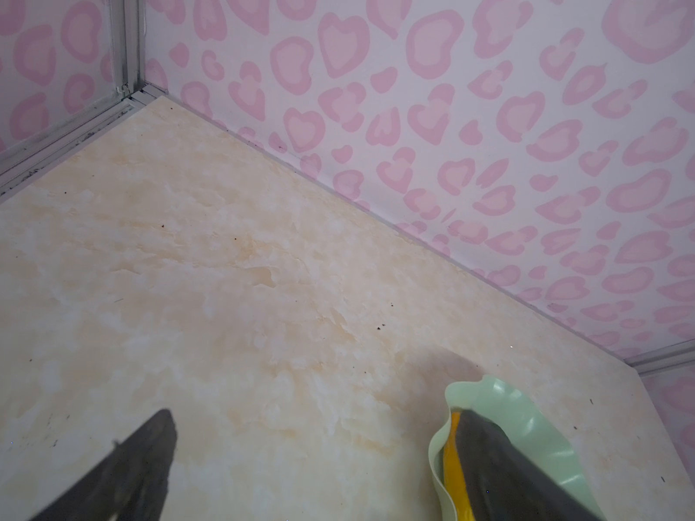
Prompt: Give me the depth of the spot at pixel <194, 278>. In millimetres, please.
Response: The spot at pixel <194, 278> sits about 316 mm away.

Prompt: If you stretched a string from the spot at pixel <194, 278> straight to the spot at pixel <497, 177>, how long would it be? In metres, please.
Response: Looks like 0.487 m.

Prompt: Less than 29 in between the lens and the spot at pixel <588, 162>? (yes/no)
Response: Yes.

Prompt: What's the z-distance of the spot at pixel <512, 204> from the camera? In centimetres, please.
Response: 54.4 cm from the camera.

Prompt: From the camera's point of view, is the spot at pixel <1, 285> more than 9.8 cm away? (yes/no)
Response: Yes.

